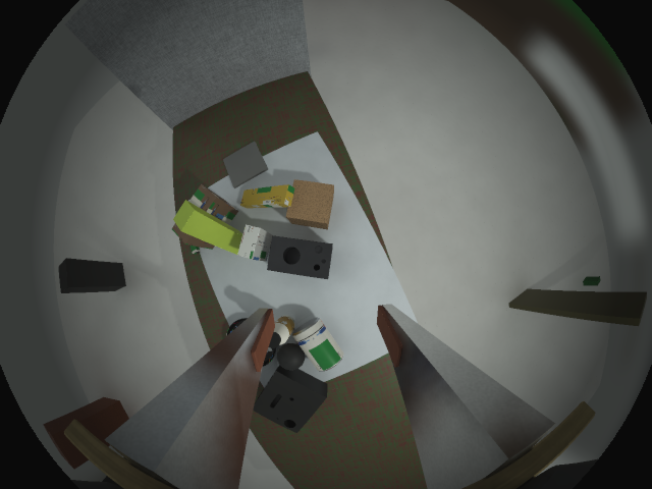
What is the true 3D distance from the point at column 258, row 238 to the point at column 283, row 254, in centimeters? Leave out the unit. 6.2
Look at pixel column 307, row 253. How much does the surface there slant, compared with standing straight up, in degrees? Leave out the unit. 90
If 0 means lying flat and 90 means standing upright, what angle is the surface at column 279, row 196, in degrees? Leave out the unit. 28
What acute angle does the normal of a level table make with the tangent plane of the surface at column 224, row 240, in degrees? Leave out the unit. 16
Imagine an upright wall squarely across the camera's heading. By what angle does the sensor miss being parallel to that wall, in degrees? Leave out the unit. 83
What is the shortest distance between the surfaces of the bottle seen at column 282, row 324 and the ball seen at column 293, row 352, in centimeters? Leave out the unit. 1.9
